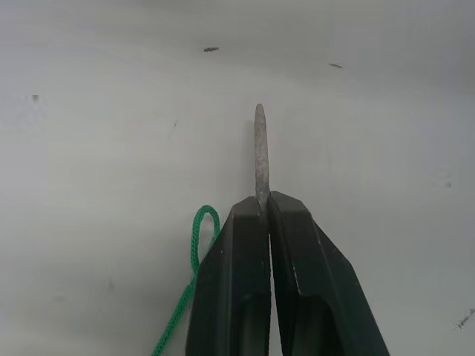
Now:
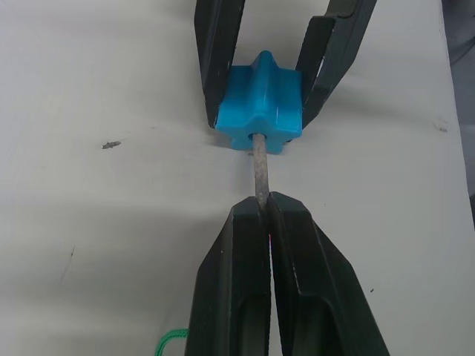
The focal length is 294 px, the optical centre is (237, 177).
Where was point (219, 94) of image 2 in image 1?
moved
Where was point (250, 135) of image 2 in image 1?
moved
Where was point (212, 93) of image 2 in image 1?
moved
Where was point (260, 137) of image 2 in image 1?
moved
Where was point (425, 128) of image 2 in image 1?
out of view
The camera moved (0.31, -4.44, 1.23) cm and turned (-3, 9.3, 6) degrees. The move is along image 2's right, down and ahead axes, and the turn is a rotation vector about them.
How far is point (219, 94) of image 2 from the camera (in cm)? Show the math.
Same point in image 1: it moved, so can't triangulate
Depth by eye ≈ 10.6 cm
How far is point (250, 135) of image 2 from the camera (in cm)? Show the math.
Same point in image 1: it moved, so can't triangulate
Depth by eye ≈ 11.3 cm
